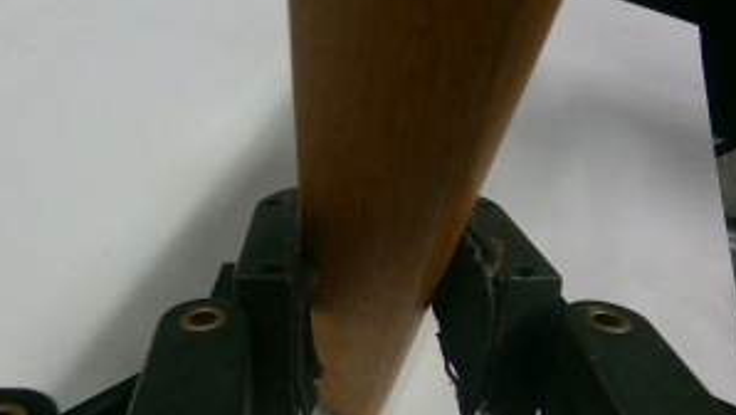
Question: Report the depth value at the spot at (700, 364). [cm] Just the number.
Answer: 21.8

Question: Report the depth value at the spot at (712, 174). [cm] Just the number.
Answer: 30.5

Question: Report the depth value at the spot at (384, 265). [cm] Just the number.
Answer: 8.3

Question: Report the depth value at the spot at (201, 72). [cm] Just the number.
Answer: 28.1

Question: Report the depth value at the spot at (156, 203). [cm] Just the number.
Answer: 21.7

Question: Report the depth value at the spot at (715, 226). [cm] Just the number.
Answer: 27.6

